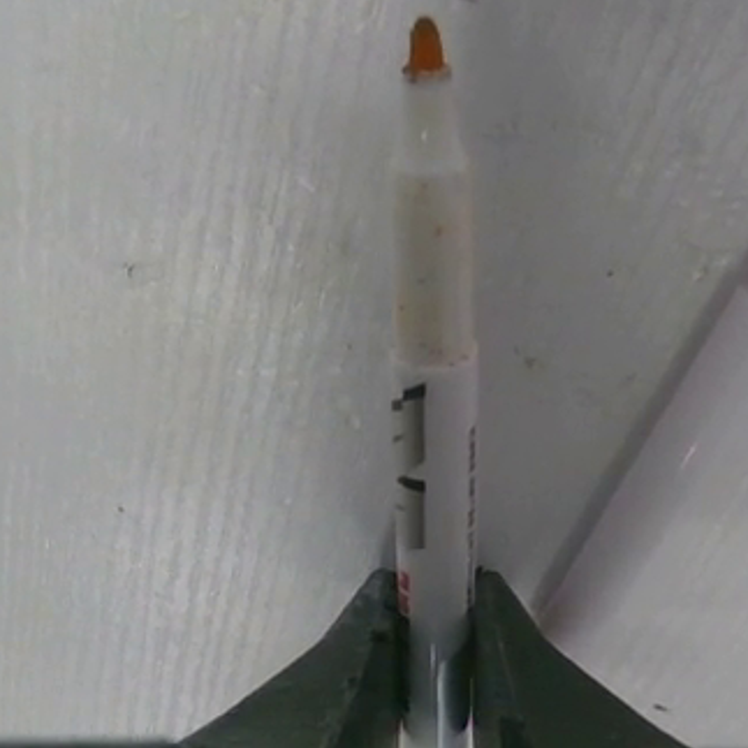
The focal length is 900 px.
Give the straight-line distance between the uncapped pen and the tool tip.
roughly 4.3 cm
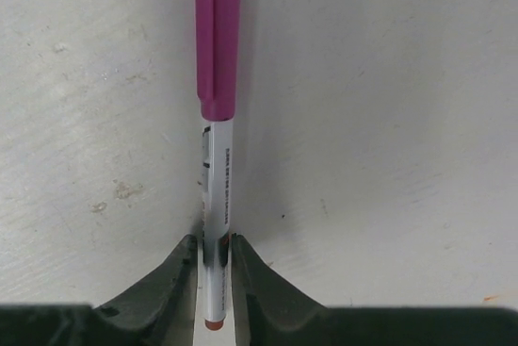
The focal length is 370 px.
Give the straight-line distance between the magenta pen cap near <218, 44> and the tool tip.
roughly 7.6 cm
